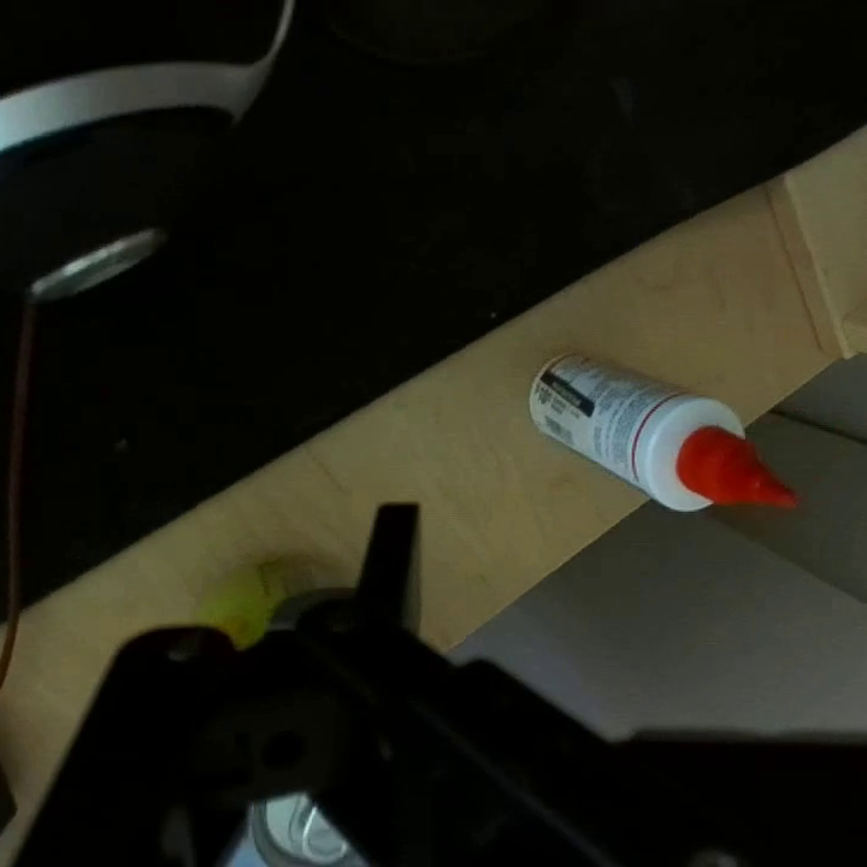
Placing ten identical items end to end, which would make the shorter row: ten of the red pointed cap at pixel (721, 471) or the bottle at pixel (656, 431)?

The red pointed cap.

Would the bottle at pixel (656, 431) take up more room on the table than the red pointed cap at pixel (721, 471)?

Yes.

